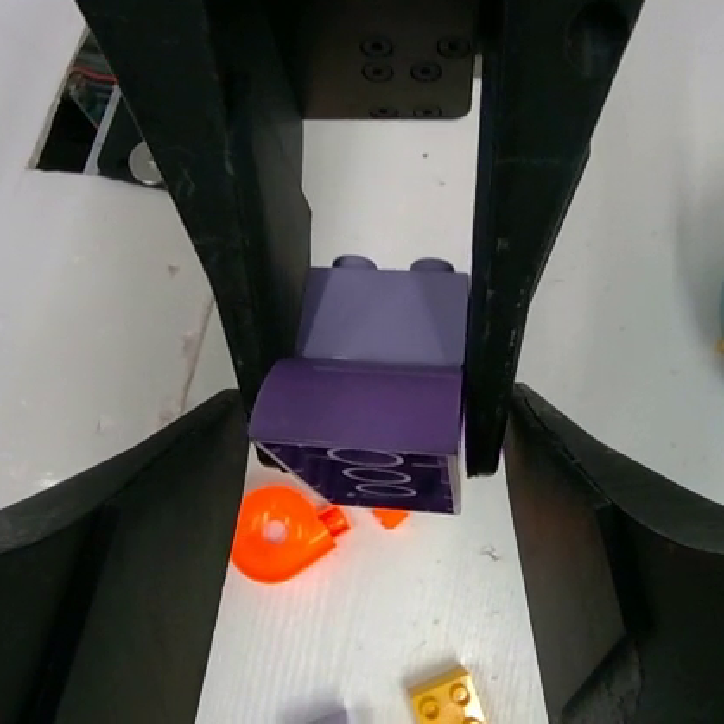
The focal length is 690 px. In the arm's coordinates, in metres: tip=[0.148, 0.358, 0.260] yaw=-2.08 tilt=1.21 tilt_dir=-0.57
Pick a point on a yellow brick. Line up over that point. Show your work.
Yellow brick: at (444, 695)
Going straight down, the gripper lands at: (375, 402)
Offset right in the image ≈ 0.056 m
Offset up in the image ≈ -0.100 m
Image right, in the arm's axes = (cos(yaw), sin(yaw)) = (cos(-2.08), sin(-2.08)) = (-0.487, -0.873)
Image up, in the arm's axes = (-sin(yaw), cos(yaw)) = (0.873, -0.487)
Move = offset right * image right + offset up * image up = 0.056 * (-0.487, -0.873) + (-0.100) * (0.873, -0.487) = (-0.115, 0.000) m
New position = tip + move = (0.148, 0.358) + (-0.115, 0.000) = (0.033, 0.358) m
Distance to move = sqrt((-0.115)^2 + 0.000^2) = 0.115 m
Lined up already (within 0.02 m)? 0.115 >= 0.02, so no
